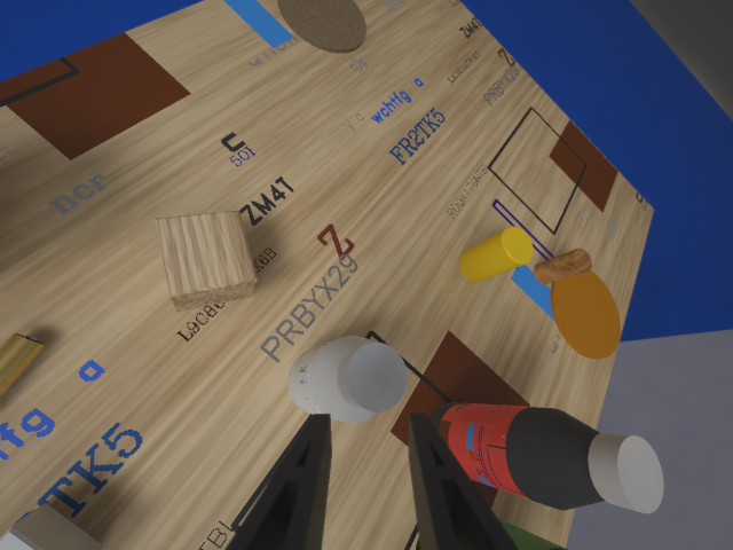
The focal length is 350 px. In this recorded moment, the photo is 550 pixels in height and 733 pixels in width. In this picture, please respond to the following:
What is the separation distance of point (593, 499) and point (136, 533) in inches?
8.95

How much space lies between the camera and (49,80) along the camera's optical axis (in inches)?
8.85

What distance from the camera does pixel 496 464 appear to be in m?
0.194

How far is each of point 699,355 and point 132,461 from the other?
78.4cm

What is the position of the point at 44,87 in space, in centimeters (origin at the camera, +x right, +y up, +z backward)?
(-20.8, 12.1, -22.2)

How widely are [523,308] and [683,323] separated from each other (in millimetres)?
2347

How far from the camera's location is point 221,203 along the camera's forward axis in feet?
0.808

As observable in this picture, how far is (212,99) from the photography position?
0.267m

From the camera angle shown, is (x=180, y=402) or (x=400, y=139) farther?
(x=400, y=139)

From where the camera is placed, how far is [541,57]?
2.209 m

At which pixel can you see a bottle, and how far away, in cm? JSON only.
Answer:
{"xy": [348, 379], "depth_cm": 14.9}

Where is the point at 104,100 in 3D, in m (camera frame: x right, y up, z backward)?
(-0.178, 0.119, -0.235)

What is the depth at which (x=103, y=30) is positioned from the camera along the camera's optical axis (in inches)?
44.30

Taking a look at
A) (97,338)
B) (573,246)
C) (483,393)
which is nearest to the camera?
(97,338)

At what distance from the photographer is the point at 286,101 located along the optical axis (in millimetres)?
294

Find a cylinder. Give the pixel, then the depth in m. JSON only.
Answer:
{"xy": [496, 254], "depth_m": 0.276}

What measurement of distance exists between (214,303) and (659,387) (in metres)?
0.722

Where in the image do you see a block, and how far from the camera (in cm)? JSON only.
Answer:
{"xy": [206, 259], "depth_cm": 18.9}

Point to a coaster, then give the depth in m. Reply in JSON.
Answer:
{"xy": [586, 314], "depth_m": 0.362}

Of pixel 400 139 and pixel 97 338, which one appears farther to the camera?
pixel 400 139

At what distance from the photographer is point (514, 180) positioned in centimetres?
38.6
